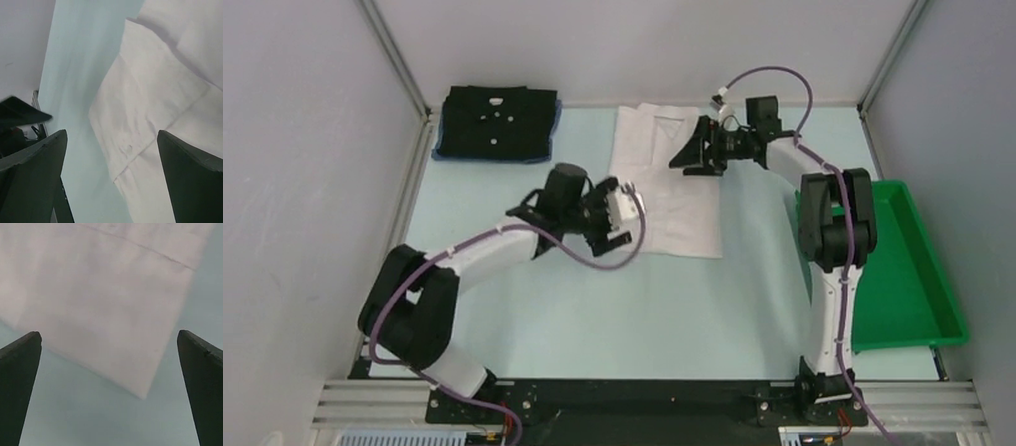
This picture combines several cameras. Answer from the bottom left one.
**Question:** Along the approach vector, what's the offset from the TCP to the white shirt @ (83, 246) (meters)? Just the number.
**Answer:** 0.128

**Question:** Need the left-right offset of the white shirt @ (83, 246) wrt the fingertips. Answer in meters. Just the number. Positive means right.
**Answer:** -0.025

